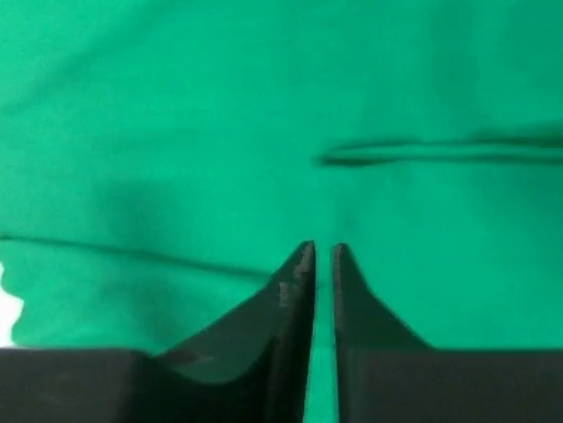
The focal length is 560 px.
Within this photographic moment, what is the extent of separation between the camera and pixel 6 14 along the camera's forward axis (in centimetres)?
36.7

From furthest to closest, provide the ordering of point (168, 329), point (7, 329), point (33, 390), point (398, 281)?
point (7, 329), point (168, 329), point (398, 281), point (33, 390)

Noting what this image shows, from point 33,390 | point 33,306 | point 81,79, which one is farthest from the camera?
point 33,306

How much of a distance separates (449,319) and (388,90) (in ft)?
0.32

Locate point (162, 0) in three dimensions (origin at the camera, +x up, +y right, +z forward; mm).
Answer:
(100, -56, 266)

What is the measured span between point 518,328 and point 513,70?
9.8cm

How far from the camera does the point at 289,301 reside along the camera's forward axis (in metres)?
0.11

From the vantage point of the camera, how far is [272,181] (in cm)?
26.5

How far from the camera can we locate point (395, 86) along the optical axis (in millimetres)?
202

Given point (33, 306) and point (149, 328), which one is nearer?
point (149, 328)

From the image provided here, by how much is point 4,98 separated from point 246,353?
0.39 meters

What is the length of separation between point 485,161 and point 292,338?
0.395 feet

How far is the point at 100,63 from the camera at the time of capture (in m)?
0.32

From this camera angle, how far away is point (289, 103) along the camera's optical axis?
0.24m

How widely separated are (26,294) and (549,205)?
1.572ft

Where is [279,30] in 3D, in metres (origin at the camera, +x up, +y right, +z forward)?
(0.074, -0.001, 0.228)

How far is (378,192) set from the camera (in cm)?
22.6

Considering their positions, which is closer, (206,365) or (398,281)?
(206,365)

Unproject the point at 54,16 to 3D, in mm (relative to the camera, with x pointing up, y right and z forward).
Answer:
(113, -130, 331)

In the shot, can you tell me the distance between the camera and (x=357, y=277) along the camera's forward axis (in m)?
0.12

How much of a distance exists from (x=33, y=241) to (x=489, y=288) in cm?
38.7

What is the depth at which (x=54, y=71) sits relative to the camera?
1.163ft

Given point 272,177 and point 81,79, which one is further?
point 81,79
